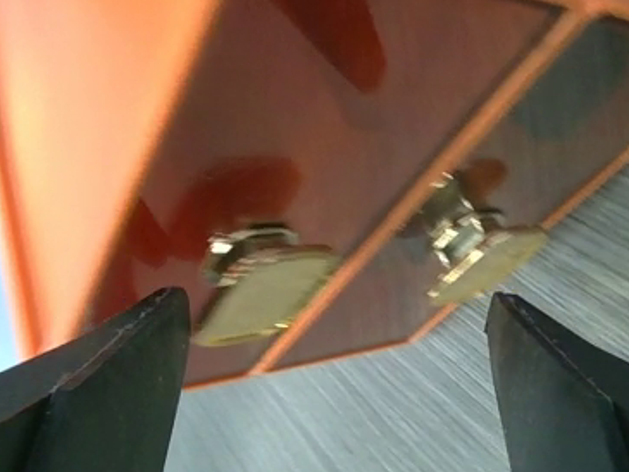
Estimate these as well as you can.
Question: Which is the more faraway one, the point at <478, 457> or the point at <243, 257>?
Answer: the point at <478, 457>

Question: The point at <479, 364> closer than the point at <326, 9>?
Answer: no

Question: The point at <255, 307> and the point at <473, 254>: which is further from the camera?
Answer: the point at <473, 254>

